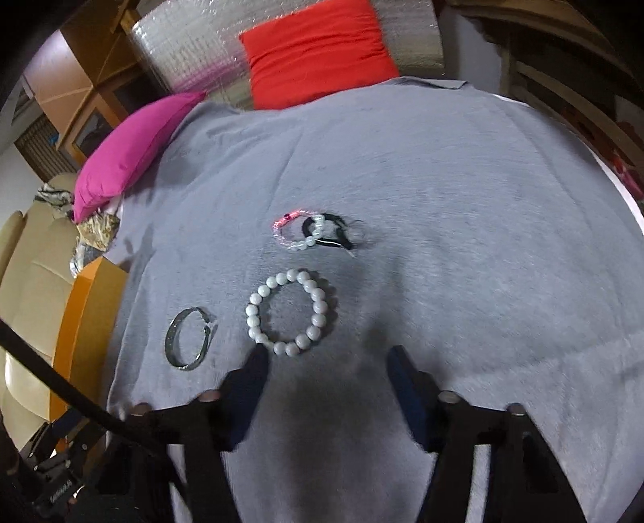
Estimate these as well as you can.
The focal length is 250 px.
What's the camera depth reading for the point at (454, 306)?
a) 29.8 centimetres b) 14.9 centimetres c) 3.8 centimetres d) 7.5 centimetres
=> b) 14.9 centimetres
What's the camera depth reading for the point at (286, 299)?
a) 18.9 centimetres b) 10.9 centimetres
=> a) 18.9 centimetres
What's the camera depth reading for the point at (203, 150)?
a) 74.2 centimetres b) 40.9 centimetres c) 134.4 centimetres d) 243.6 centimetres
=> b) 40.9 centimetres
